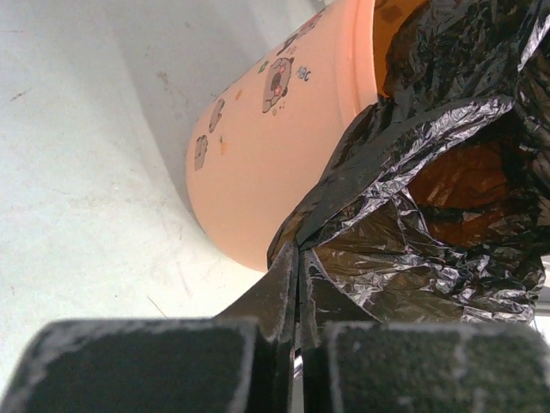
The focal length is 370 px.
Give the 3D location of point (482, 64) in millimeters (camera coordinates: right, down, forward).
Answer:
(96, -66, 163)

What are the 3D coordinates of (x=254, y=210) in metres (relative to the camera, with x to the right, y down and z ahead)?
(-0.014, 0.003, 0.270)

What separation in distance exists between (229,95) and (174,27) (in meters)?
0.143

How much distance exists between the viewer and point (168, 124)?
37.1cm

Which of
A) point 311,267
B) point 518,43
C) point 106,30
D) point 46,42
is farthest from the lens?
point 106,30

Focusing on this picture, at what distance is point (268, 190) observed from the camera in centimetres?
24.9

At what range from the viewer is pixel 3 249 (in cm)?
28.1

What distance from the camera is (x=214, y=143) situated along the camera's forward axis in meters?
0.300

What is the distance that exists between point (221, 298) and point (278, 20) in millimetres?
355

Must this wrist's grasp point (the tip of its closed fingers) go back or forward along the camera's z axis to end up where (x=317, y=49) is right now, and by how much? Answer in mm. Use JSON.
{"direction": "forward", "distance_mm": 55}

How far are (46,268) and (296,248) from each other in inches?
9.69

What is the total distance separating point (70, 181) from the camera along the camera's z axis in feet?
1.025

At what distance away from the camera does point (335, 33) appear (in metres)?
0.190

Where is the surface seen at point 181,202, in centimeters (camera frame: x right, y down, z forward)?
(-9.0, -0.4, 36.9)

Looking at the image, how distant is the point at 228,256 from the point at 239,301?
309 mm

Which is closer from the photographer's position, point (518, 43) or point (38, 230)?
point (518, 43)

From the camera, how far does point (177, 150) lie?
1.224ft

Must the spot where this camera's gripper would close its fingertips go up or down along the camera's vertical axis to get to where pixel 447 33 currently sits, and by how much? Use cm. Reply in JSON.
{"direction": "up", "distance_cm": 10.5}

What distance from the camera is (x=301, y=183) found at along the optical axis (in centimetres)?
22.1

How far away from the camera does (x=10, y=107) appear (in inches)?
11.62

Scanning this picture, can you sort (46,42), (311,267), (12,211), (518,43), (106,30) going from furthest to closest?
(106,30) > (46,42) > (12,211) > (518,43) > (311,267)

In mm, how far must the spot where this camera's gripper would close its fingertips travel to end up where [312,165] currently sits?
75

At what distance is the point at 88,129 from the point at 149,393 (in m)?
0.340

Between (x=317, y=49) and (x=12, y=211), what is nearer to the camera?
(x=317, y=49)

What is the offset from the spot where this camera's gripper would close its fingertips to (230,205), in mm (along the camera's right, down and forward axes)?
(-44, -19, 146)

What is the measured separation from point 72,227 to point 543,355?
1.100ft

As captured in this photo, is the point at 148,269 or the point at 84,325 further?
the point at 148,269
